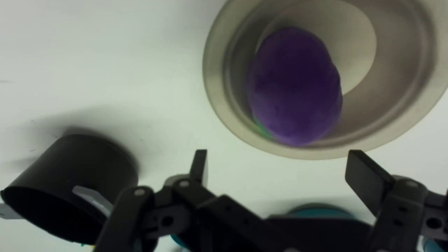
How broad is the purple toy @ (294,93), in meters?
0.058 meters
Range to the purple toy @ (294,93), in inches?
5.9 inches
